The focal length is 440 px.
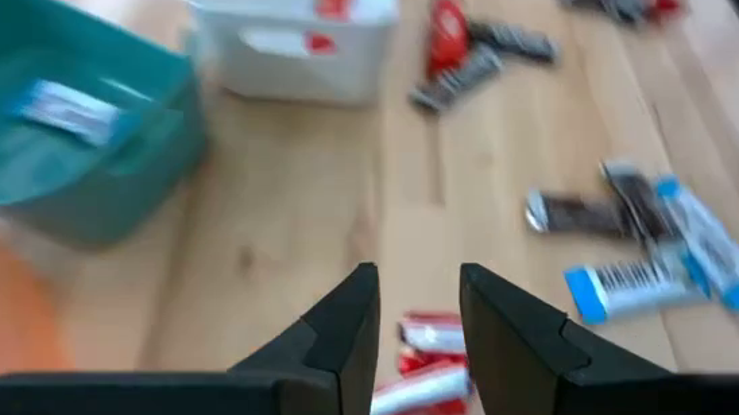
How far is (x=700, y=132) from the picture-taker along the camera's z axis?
0.343 m

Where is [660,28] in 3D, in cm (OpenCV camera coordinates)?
(28.0, -17.2, 40.8)

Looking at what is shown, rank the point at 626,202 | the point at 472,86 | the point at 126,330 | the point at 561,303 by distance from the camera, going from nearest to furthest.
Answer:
the point at 126,330, the point at 561,303, the point at 626,202, the point at 472,86

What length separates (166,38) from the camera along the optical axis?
1.190ft

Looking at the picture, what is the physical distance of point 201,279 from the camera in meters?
0.262

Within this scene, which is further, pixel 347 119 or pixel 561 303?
pixel 347 119

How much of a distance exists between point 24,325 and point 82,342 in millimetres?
33

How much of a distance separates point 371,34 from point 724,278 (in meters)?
0.273

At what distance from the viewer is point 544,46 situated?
0.369 m

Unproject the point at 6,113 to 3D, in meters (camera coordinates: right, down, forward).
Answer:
(-0.255, -0.066, 0.310)

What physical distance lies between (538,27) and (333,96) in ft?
0.707

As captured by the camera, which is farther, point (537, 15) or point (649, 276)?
point (537, 15)

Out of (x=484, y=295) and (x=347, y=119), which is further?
(x=347, y=119)

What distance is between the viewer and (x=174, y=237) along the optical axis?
0.900ft

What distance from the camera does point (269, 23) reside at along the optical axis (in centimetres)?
26.7

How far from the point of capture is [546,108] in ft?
1.137

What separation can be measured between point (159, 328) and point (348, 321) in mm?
213

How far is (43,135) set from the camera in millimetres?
303

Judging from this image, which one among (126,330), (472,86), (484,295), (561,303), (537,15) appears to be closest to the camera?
(484,295)

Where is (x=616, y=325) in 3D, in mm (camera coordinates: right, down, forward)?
(151, 72, 260)

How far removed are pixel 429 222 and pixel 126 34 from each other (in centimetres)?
23.7

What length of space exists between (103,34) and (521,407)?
0.346 metres

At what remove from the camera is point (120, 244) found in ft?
0.887
